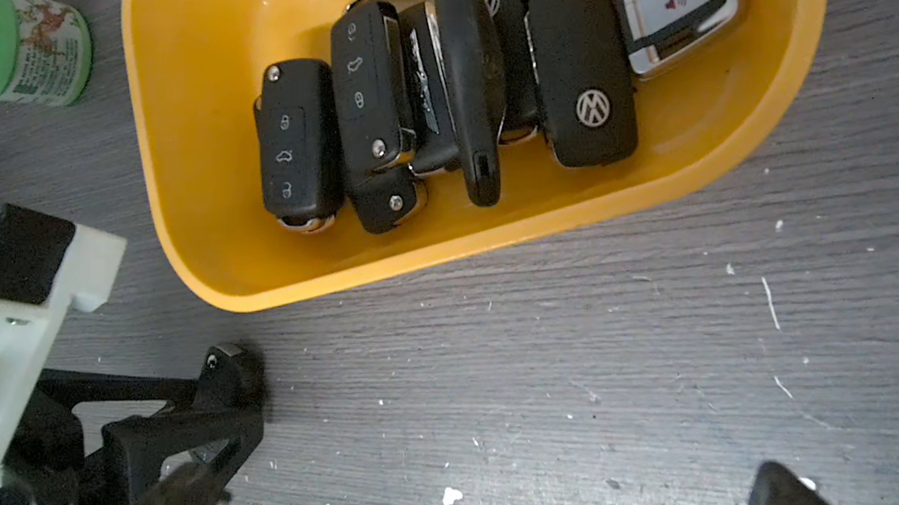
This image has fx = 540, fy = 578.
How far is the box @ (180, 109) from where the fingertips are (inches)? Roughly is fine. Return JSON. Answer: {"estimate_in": 9}
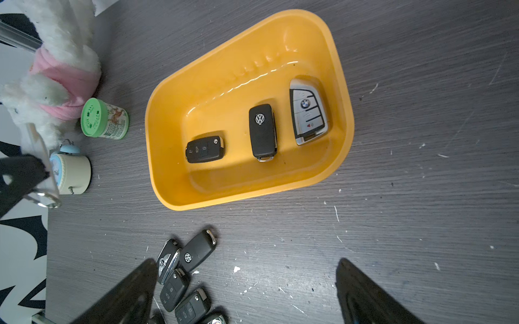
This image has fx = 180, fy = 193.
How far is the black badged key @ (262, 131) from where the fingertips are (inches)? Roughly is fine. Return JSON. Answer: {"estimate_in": 6}
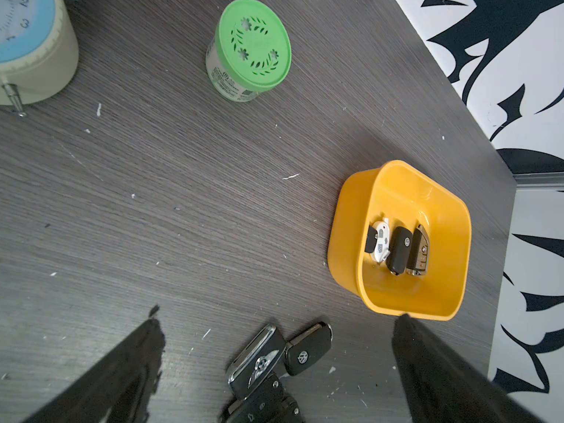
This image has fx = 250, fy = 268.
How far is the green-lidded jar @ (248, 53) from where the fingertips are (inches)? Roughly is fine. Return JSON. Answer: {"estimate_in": 8}
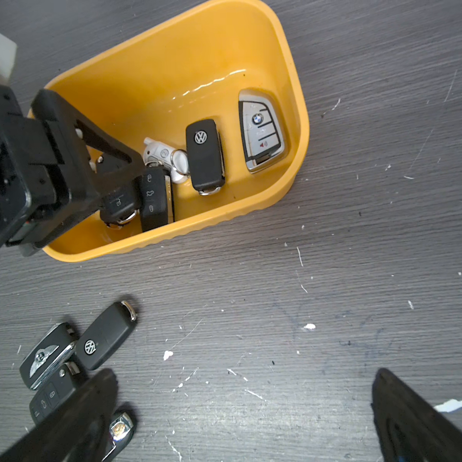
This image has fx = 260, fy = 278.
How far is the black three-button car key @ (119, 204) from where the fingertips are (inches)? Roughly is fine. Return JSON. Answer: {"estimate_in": 8}
